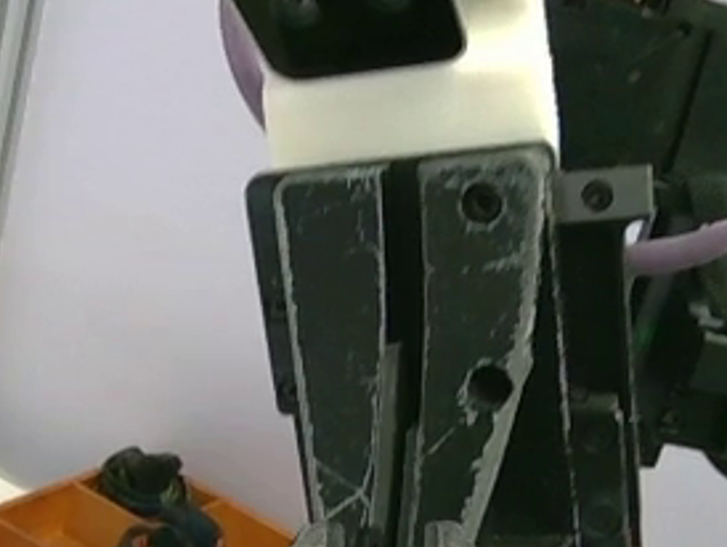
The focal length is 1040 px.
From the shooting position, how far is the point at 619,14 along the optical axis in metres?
0.252

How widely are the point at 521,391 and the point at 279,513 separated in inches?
26.30

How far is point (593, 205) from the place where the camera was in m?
0.196

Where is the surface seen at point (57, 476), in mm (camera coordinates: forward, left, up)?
(916, 273, -182)

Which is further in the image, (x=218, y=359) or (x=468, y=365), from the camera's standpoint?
(x=218, y=359)

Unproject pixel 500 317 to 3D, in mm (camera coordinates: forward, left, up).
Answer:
(178, -23, -8)

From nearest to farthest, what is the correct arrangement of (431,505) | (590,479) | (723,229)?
1. (431,505)
2. (590,479)
3. (723,229)

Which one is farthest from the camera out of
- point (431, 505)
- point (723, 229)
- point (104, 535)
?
point (104, 535)

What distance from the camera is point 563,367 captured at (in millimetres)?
190

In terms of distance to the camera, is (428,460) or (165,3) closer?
(428,460)

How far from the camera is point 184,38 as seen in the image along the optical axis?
820mm

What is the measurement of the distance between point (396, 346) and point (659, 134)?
0.110 metres

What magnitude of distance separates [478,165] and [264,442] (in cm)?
67.2

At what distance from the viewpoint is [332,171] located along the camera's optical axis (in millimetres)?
194

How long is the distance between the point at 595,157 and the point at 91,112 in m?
0.668

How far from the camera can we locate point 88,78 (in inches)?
33.72

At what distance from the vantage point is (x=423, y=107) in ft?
0.646

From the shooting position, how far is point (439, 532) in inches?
5.30

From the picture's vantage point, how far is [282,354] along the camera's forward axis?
0.195 meters

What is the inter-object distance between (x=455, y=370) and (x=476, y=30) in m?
0.064

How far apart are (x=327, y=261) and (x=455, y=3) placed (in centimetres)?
5.0

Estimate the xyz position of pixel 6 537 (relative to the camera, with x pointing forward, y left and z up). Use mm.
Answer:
(709, 248, -184)

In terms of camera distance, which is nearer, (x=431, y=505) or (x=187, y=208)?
(x=431, y=505)
